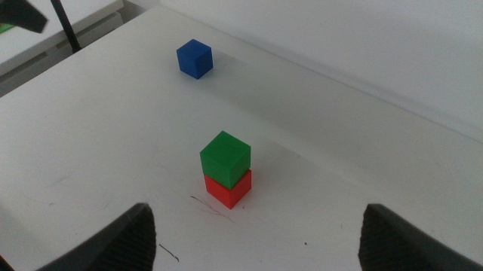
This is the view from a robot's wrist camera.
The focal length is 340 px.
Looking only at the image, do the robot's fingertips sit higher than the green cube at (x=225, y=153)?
No
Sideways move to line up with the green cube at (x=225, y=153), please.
Left 2.7 centimeters
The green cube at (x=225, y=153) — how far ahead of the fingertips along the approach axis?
About 31.3 centimeters
